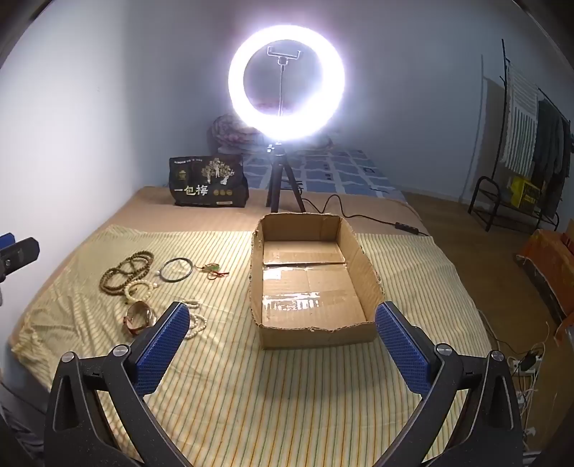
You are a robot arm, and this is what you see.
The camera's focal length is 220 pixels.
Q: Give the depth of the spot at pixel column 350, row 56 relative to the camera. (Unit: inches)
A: Looks like 45.9 inches.
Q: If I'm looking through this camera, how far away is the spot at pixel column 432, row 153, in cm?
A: 146.3 centimetres or so.
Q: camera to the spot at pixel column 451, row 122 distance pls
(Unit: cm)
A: 126.0 centimetres, roughly.
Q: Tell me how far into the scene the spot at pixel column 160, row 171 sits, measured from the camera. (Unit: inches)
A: 32.1 inches from the camera.
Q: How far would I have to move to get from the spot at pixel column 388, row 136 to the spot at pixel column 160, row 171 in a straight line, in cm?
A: About 160.5 centimetres.
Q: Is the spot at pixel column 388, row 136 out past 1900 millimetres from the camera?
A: no
